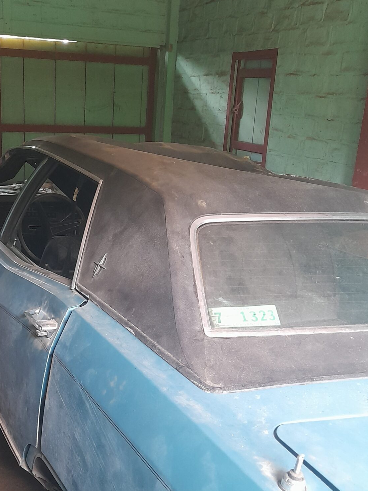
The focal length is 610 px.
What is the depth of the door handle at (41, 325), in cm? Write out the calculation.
Edges: (24, 311), (53, 334)
True size: about 13.6 cm
Size in the image = sqrt((53 - 24)^2 + (334 - 311)^2) = 37 px
Depth = focal length * true size / size in the image = 610 * 13.6 / 37 = 224.2 cm
